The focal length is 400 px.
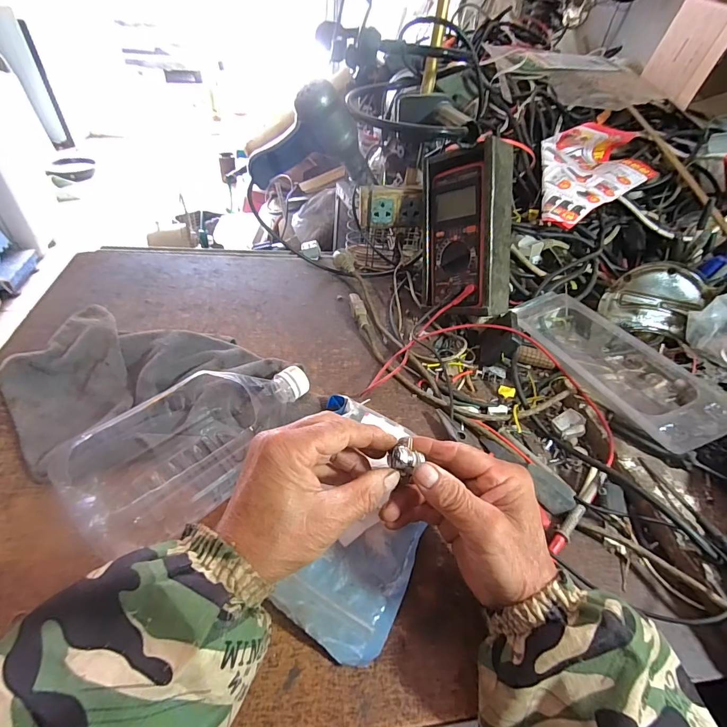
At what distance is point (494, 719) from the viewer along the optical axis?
0.243m

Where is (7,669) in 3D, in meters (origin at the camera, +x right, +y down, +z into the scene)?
(-0.174, 0.150, 0.194)

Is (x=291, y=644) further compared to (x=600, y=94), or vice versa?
(x=600, y=94)

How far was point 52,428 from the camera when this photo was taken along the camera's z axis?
0.379 meters

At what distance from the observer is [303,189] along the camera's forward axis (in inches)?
81.14

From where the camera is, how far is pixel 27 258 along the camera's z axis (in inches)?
75.19

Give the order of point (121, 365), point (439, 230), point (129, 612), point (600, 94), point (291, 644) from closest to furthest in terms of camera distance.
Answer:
point (129, 612) → point (291, 644) → point (121, 365) → point (439, 230) → point (600, 94)

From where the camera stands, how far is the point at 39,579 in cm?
29.6

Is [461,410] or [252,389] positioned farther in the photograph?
[461,410]

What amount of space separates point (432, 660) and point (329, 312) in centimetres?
42.0

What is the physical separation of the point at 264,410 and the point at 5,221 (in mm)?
2207

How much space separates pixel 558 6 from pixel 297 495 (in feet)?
5.580

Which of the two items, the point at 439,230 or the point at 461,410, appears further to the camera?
the point at 439,230

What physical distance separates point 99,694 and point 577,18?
1601 mm

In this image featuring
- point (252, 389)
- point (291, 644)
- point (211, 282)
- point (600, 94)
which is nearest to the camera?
point (291, 644)

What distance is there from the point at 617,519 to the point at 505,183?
1.265 ft

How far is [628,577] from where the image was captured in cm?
35.1

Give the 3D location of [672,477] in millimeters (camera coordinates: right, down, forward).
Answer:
(308, 114, 396)

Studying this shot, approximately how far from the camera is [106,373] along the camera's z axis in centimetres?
41.8

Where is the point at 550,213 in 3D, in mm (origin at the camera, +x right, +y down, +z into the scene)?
(274, -219, 579)

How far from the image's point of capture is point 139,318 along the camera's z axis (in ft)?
1.700

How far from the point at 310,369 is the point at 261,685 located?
30.5 centimetres

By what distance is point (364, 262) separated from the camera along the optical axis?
0.669 meters
